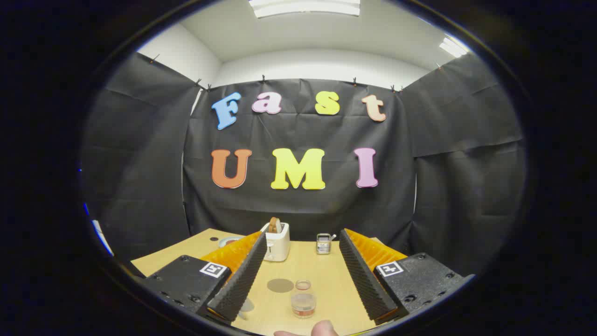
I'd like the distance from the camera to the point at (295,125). 102.5 centimetres
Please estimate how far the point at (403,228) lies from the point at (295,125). 118.5 centimetres
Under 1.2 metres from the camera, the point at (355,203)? yep
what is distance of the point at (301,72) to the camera 115.5 centimetres
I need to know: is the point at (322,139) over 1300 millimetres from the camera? nope
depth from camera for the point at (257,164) 98.1 centimetres
